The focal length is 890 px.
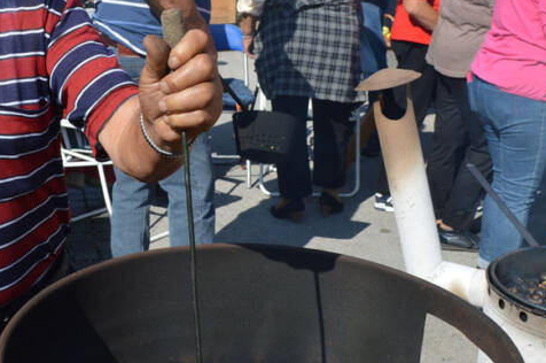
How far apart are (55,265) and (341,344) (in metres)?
0.75

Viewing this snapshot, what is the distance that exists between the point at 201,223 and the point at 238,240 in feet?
4.00

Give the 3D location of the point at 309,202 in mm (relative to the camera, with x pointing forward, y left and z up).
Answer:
(6157, -241, -143)

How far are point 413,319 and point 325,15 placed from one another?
10.9ft

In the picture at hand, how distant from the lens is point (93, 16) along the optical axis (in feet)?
14.7

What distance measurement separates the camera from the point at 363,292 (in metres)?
2.23

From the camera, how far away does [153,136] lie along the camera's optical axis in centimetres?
157

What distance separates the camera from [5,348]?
1760 millimetres

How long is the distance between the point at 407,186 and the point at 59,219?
1.54m

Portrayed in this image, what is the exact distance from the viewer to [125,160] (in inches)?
66.0

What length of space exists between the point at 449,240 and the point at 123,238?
2.18 metres

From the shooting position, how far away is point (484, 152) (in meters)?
5.52

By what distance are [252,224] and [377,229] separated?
78 cm

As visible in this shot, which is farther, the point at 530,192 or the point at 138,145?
the point at 530,192

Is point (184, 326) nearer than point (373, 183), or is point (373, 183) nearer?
point (184, 326)

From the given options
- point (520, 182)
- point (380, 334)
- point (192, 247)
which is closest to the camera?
point (192, 247)

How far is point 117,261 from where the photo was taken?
2.15m

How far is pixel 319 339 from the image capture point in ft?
7.61

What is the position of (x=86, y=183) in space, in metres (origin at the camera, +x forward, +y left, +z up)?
(5.89, 1.26, -0.01)

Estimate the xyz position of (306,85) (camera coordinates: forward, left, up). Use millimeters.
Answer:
(5391, -201, 581)

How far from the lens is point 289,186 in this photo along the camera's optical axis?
5.74 metres

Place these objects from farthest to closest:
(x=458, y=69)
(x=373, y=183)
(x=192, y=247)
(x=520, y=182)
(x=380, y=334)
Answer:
(x=373, y=183) > (x=458, y=69) > (x=520, y=182) > (x=380, y=334) > (x=192, y=247)
